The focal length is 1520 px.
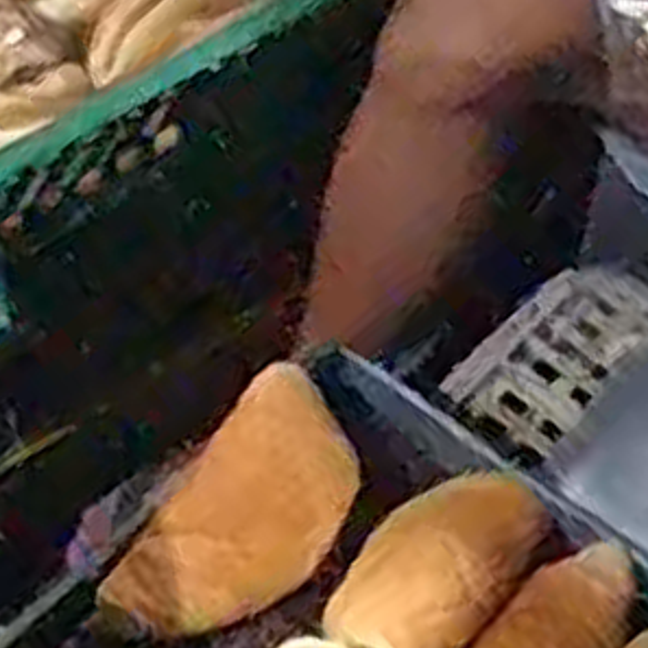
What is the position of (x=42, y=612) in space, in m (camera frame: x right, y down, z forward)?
(-0.134, 0.136, 0.729)

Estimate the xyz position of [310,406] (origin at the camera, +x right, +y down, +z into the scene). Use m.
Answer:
(-0.007, 0.040, 0.759)

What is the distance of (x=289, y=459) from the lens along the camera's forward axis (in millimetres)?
753

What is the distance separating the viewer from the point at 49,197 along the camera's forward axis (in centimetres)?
77.9

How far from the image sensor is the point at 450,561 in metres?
0.713

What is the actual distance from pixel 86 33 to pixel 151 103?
0.434 ft

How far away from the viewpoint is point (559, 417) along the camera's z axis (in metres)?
0.897

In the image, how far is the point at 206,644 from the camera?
0.739 metres

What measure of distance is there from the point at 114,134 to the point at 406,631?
289 millimetres

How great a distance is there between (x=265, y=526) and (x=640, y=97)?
33.1 cm

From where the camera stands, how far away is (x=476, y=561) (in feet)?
2.379

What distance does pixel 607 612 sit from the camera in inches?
29.16

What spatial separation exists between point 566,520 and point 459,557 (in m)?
0.083

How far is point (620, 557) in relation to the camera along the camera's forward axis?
765mm

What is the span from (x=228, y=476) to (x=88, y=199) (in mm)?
173

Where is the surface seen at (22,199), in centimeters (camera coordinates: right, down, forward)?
(-15.4, -6.3, 76.5)

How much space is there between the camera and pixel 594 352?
3.010 ft
